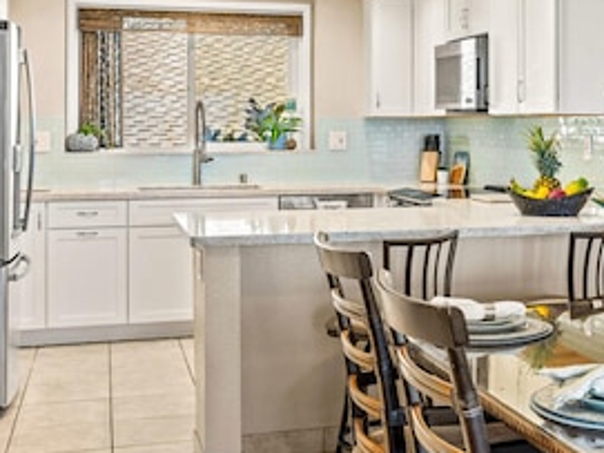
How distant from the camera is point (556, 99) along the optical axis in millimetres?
4733

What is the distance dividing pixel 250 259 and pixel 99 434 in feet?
3.66

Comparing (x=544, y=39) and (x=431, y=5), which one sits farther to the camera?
(x=431, y=5)

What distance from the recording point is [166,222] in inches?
250

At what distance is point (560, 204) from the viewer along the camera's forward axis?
4.18 metres

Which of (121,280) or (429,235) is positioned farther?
(121,280)

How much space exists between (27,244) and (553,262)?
328cm

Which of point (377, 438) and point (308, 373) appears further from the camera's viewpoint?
point (308, 373)

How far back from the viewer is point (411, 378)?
199cm

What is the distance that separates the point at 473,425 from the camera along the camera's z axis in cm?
164

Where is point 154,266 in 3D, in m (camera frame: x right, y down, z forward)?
(-0.87, 0.23, 6.37)

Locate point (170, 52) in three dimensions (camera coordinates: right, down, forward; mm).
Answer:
(-903, -1210, 7265)

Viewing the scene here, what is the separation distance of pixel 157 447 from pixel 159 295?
85.5 inches

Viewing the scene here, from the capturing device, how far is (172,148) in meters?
7.19

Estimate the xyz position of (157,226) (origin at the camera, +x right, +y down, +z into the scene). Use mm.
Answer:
(-853, -7, 6355)

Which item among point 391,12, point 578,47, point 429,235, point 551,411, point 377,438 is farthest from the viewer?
point 391,12

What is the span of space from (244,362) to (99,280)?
2511 mm

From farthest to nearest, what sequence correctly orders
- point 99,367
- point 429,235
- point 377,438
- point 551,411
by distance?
point 99,367 → point 429,235 → point 377,438 → point 551,411

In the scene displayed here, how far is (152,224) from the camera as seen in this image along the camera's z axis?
6.35 meters

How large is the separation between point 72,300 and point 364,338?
365 centimetres

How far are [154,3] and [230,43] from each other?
0.60 metres

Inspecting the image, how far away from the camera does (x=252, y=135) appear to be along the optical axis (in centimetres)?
736

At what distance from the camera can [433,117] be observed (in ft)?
22.7
